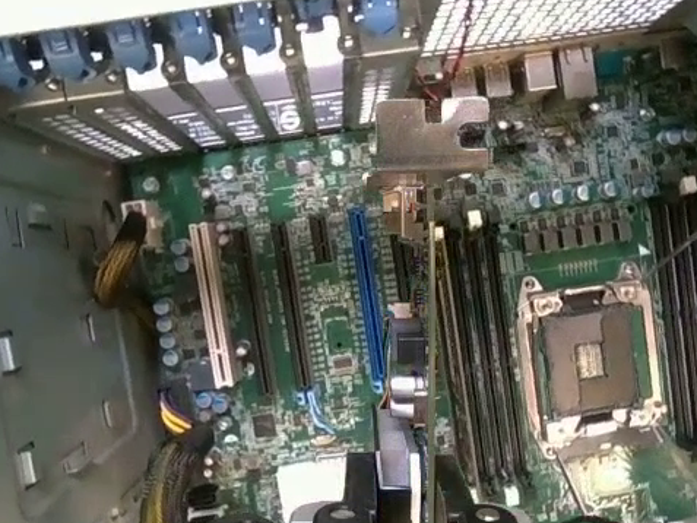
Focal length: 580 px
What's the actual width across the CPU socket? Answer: 3.0 inches
